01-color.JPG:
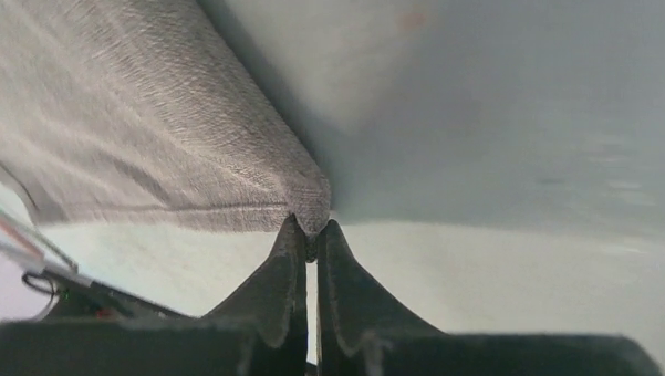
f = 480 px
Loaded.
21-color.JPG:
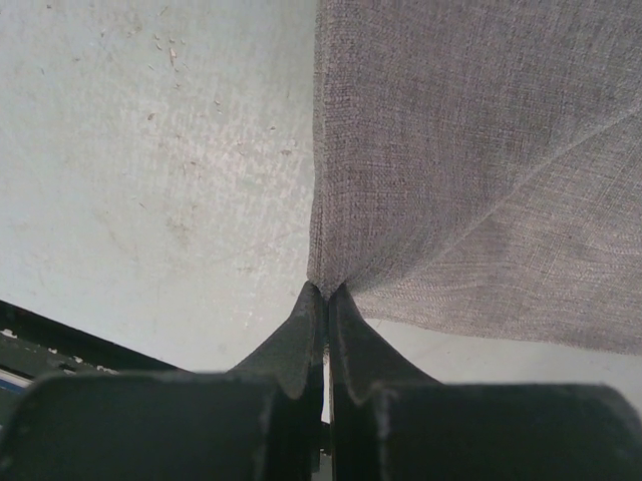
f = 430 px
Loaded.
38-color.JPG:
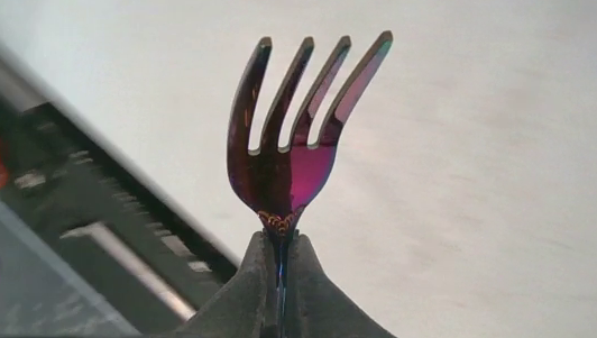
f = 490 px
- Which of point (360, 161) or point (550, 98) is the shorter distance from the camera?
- Point (550, 98) sits closer.
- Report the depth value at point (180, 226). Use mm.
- It's roughly 357 millimeters from the lens.
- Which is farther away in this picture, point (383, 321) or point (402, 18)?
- Point (383, 321), I'd say.
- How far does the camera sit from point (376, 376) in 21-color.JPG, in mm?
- I'd estimate 74 millimeters.
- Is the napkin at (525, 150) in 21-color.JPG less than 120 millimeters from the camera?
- No
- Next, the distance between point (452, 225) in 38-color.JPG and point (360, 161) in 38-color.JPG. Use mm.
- My estimate is 63 millimeters.
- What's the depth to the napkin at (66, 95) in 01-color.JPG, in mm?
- 170 millimeters.
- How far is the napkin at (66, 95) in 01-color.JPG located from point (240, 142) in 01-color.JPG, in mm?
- roughly 85 millimeters
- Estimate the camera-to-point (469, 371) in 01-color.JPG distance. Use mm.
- About 32 millimeters from the camera.
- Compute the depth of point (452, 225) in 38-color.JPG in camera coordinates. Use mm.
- Its depth is about 275 millimeters.
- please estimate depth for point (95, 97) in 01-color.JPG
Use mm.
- 158 millimeters.
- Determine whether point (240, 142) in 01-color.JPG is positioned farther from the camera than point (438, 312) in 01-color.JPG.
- No
